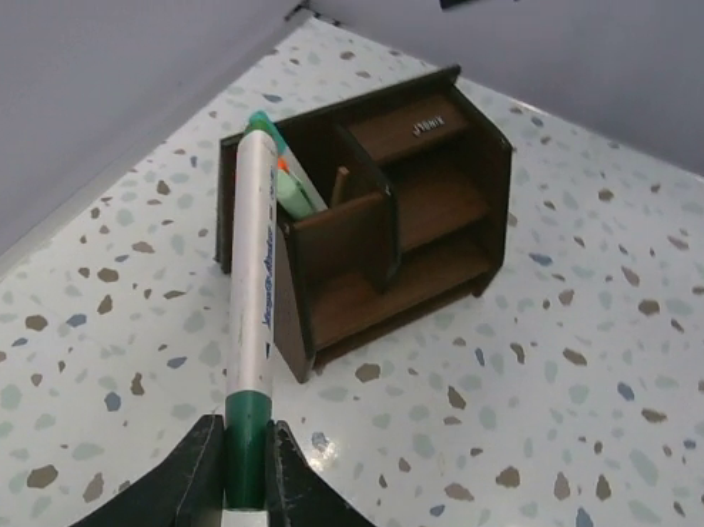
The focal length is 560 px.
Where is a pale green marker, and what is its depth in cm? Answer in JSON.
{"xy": [248, 392], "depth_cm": 14.7}
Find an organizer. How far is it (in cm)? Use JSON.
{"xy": [413, 238], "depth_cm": 40.2}
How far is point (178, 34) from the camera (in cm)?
56.7
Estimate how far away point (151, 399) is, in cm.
42.1
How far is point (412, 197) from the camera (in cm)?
41.9
